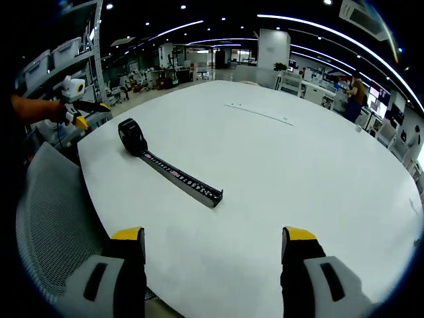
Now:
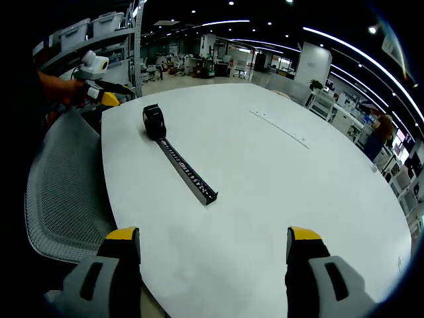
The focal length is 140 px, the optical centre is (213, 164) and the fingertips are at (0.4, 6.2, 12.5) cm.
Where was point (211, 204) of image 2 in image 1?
[219, 205]
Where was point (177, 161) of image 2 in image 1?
[167, 171]
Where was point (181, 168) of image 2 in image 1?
[174, 177]
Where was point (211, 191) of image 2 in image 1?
[215, 191]
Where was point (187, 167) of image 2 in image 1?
[181, 173]
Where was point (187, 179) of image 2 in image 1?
[184, 186]
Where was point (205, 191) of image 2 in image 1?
[208, 193]
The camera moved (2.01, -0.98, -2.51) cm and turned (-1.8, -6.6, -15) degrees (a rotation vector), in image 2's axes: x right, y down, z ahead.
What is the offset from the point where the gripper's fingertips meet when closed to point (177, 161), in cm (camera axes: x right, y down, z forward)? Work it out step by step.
Match in image 1: (167, 171)
Lens distortion: small
With the camera's turn undone = (167, 171) rotated by (1.8, 6.6, 15) degrees = (184, 157)
Disparity in x = 184 - 177 = 7 px, too small to triangulate
Depth by eye ≈ 29.8 cm
Right of the camera ≈ -7.9 cm
Down from the camera ≈ -0.5 cm
Offset = (right, down, depth) - fingertips = (-7.9, -0.5, 29.8) - (0.4, 6.2, 12.5) = (-8.3, -6.7, 17.3) cm
Would closing now pinch that exact spot? no
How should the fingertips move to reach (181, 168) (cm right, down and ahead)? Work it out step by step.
Match in image 1: (174, 177)
Lens distortion: small
With the camera's turn undone = (174, 177) rotated by (1.8, 6.6, 15) degrees = (189, 164)
Disparity in x = 189 - 181 = 8 px, too small to triangulate
Depth by eye ≈ 28.5 cm
Right of the camera ≈ -6.7 cm
Down from the camera ≈ 0.9 cm
Offset = (right, down, depth) - fingertips = (-6.7, 0.9, 28.5) - (0.4, 6.2, 12.5) = (-7.1, -5.3, 16.0) cm
Would closing now pinch that exact spot? no
